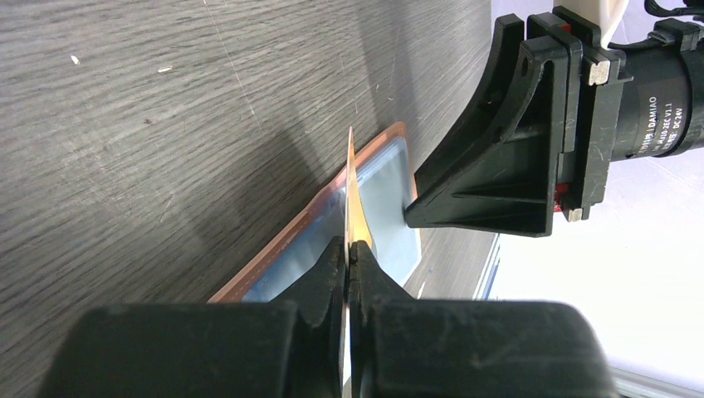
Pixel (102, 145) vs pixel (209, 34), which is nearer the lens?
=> Pixel (102, 145)
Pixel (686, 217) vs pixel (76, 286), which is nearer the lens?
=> Pixel (76, 286)
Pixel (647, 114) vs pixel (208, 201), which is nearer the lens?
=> Pixel (208, 201)
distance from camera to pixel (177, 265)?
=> 0.109 m
